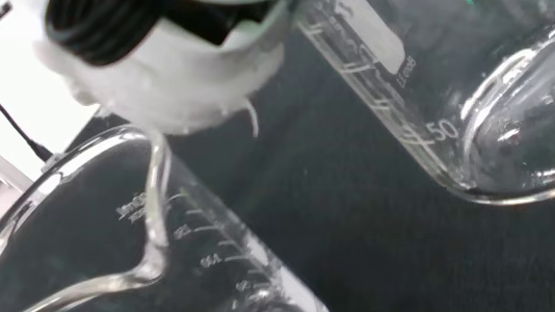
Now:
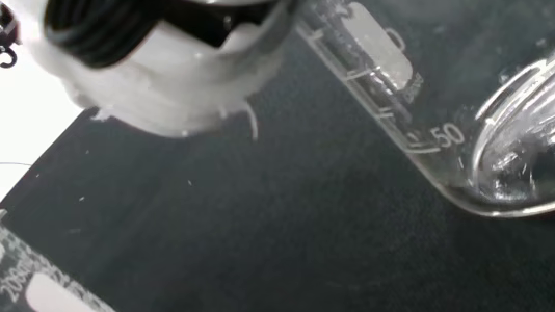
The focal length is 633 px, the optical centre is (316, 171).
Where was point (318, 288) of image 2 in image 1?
[461, 285]
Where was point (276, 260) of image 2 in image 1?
[416, 257]
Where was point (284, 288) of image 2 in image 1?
[429, 280]
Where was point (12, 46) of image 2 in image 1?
out of view
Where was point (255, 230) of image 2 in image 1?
[388, 227]
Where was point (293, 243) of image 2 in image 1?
[429, 245]
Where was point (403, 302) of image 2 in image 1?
[536, 306]
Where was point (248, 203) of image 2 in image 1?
[374, 201]
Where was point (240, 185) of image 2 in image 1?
[361, 183]
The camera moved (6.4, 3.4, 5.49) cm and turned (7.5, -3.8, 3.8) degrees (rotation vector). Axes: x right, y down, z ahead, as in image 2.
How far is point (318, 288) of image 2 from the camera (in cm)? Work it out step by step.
In image 1: (461, 285)
Lens distortion: small
Corrected for the turn = (461, 285) rotated by (-7.5, 3.8, -3.8) degrees = (522, 364)
Parallax in x = 522 - 318 = 204 px
Pixels from centre = 522 - 316 = 206 px
Depth = (focal length * move right - pixels from centre * move ahead) / parallax = (633 * 6.4 - 206 * 5.49) / 204 = (4051.2 - 1130.94) / 204 = 2920.26 / 204 = 14.3 cm
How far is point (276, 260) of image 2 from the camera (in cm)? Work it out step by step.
In image 1: (416, 257)
Lens distortion: small
Corrected for the turn = (416, 257) rotated by (-7.5, 3.8, -3.8) degrees = (471, 337)
Parallax in x = 471 - 276 = 195 px
Pixels from centre = 471 - 316 = 155 px
Depth = (focal length * move right - pixels from centre * move ahead) / parallax = (633 * 6.4 - 155 * 5.49) / 195 = (4051.2 - 850.95) / 195 = 3200.25 / 195 = 16.4 cm
